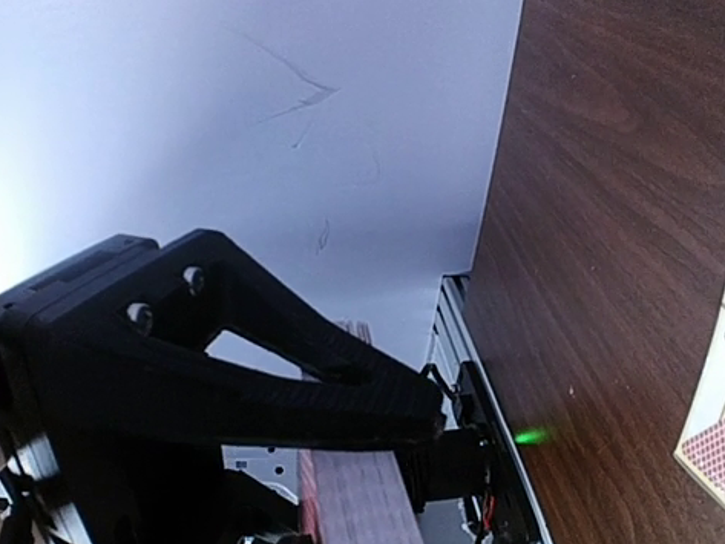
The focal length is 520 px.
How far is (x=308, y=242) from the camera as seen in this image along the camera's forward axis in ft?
1.789

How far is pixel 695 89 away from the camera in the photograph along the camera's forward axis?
19.0 centimetres

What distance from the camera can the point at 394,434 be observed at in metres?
0.094

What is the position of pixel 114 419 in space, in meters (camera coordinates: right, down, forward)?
(-0.049, 0.028, 0.091)

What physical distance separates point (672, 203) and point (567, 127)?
0.114 m

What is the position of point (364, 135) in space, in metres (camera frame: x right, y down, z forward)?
(0.001, -0.128, 0.478)

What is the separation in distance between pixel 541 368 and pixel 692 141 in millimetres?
204

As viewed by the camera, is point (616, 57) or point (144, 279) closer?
point (144, 279)

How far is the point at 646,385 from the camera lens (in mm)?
233

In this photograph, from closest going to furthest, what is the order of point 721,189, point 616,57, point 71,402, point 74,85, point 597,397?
point 71,402
point 721,189
point 616,57
point 597,397
point 74,85

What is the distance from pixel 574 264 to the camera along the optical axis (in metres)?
0.310

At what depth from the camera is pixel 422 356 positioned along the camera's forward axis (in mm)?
667

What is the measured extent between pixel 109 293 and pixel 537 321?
1.050 ft

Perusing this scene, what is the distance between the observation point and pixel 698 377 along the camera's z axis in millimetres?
195

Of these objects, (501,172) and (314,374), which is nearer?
(314,374)

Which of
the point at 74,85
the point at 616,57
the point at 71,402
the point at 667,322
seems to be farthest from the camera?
the point at 74,85

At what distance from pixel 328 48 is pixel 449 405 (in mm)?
386

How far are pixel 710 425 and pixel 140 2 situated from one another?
48.6 cm

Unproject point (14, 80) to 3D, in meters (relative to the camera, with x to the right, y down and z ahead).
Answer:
(-0.331, -0.181, 0.395)

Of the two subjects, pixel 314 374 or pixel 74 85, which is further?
pixel 74 85

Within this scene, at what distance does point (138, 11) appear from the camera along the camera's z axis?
0.383m

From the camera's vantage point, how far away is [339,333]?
0.117 meters

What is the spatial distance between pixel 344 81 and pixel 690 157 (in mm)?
318
